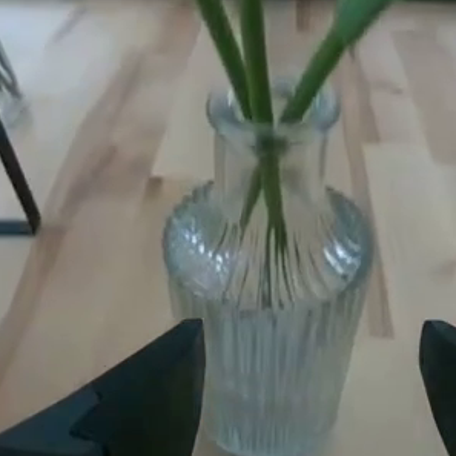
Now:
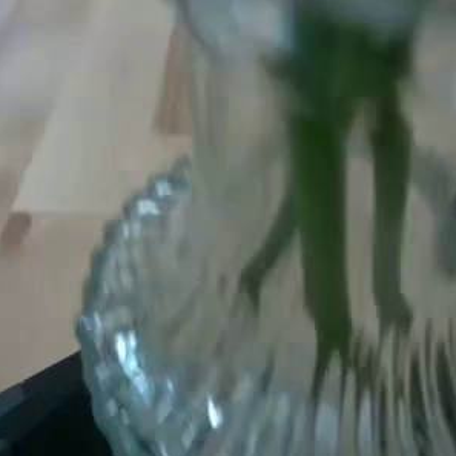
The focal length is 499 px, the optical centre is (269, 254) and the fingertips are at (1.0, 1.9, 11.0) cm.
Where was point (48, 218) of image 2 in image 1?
[172, 179]
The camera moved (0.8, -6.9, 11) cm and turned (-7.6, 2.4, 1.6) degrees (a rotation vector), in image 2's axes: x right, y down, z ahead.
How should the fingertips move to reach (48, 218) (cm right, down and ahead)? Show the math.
Match in image 1: (172, 179)
Lens distortion: small
With the camera's turn undone = (172, 179) rotated by (7.6, -2.4, -1.6) degrees = (144, 112)
Parallax in y = 112 - 218 = -106 px
Pixels from centre = 112 - 254 = -142 px
Depth = (focal length * move down - pixels from centre * move ahead) / parallax = (499 * (-6.9) - (-142) * 11) / (-106) = (-3443.1 - (-1562)) / (-106) = -1881.1 / (-106) = 17.7 cm
Right of the camera = (x - centre x) * depth / focal length = (48 - 269) * 17.7 / 499 = -7.8 cm
Down from the camera = (y - centre y) * depth / focal length = (218 - 254) * 17.7 / 499 = -1.3 cm
From the fingertips = (right, down, depth) - fingertips = (-7.8, -1.3, 17.7) - (1.0, 1.9, 11.0) = (-8.8, -3.2, 6.7) cm
Between the fingers? no
